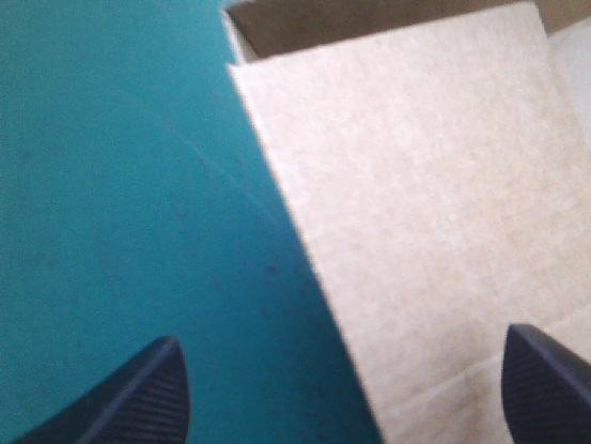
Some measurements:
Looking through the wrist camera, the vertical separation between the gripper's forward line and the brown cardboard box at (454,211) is 1.2 inches up.
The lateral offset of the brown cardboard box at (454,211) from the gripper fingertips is 1.1 inches to the right.
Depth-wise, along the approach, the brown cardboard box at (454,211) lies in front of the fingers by 1.0 inches.
